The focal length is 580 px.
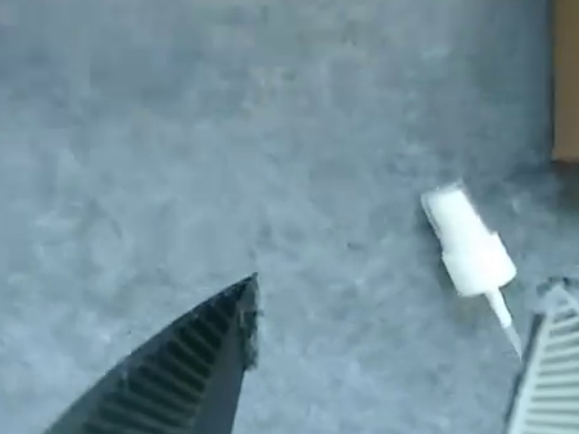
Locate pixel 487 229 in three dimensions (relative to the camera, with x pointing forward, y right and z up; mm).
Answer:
(232, 78, -5)

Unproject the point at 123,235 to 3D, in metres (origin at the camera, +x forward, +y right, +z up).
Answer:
(0.238, -0.069, -0.008)

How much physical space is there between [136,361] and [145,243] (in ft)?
0.458

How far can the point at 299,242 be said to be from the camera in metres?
0.236

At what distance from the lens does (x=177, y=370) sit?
10.3cm

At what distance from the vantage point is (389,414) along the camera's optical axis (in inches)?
9.35

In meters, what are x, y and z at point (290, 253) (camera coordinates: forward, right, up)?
(0.236, 0.000, -0.015)

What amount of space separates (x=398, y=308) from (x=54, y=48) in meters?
0.178

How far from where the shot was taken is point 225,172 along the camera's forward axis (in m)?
0.237

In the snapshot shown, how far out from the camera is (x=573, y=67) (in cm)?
21.5

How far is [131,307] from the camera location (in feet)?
0.784

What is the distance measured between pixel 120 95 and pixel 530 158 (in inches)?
6.60

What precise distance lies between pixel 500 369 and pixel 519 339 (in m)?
0.014

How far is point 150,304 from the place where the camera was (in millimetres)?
239

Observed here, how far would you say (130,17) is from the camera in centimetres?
23.8

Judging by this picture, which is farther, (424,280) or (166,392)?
(424,280)

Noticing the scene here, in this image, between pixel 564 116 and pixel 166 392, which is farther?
pixel 564 116

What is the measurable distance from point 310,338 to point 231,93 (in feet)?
0.345

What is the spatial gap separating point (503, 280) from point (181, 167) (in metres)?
0.134

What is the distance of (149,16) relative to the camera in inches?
9.35
